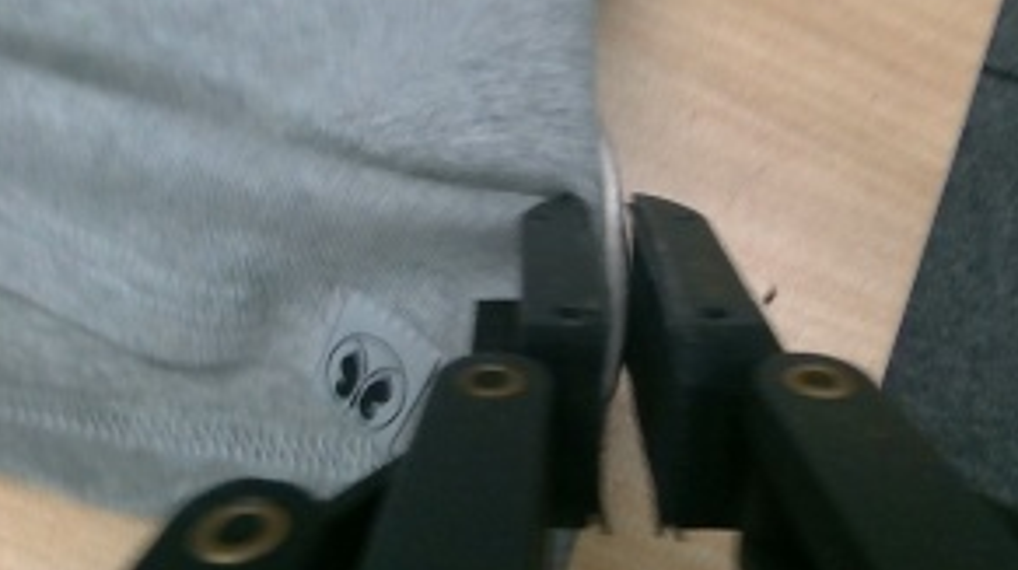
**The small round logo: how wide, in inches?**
0.6 in

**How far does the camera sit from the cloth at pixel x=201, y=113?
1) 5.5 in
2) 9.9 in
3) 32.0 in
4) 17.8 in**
1

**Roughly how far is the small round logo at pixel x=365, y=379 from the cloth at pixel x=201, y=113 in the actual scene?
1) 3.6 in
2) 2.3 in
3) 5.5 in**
2

